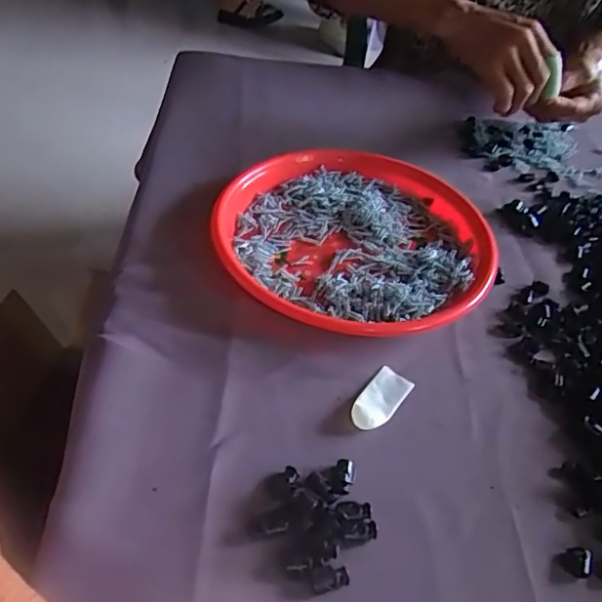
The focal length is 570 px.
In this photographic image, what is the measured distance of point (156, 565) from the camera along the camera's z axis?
31.2cm

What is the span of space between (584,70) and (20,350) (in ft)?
2.48

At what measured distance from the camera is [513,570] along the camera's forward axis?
1.076 feet

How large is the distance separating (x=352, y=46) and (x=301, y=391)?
0.94m

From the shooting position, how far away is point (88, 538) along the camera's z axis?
0.32 m

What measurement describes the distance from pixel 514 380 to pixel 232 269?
0.741ft

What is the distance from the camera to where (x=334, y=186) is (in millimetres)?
549

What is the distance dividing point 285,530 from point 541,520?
0.16 metres

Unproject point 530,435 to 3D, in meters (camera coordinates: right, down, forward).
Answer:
(0.156, 0.091, 0.389)

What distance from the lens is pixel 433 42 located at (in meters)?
0.69

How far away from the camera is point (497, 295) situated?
1.560ft

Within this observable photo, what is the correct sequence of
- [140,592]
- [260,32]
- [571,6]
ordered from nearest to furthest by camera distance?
[140,592]
[571,6]
[260,32]

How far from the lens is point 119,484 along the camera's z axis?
0.34 meters

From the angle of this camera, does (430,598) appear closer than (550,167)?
Yes

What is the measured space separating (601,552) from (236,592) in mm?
211

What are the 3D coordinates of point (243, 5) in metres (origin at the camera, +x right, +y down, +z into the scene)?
(-0.205, -1.052, 2.002)

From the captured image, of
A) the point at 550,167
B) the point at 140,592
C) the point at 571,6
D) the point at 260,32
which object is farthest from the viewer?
the point at 260,32

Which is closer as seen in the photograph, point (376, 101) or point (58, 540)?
point (58, 540)

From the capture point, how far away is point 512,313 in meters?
0.46

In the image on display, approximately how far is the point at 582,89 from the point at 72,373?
27.91 inches

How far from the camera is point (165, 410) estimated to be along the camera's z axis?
0.38 m

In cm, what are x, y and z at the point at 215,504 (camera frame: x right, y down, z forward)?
(-5.1, 12.1, 33.9)

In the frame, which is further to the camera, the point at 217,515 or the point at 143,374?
the point at 143,374
